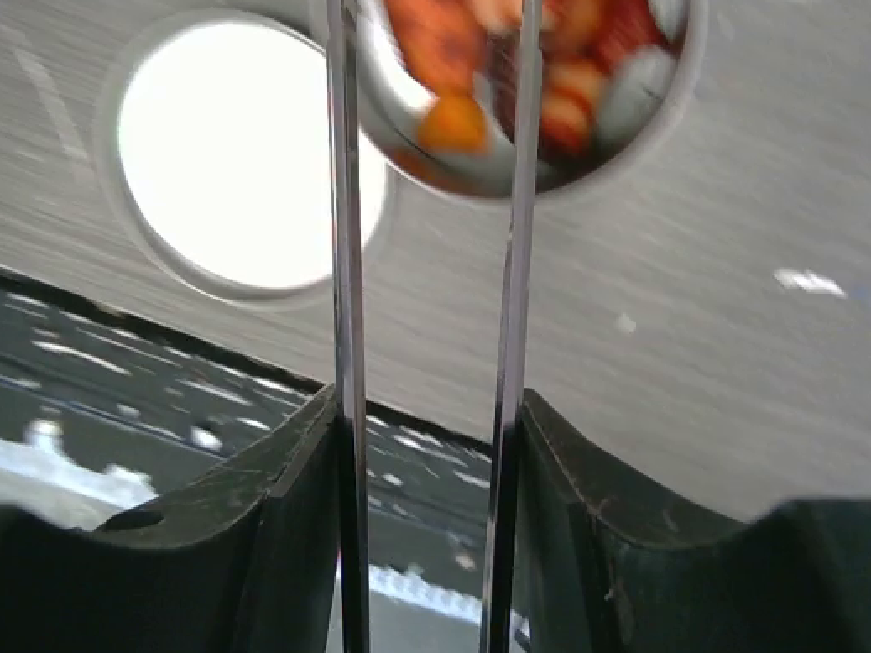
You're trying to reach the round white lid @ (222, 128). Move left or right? left
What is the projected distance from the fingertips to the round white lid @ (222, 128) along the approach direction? 7.6 in
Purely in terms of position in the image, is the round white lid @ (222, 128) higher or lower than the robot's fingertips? higher
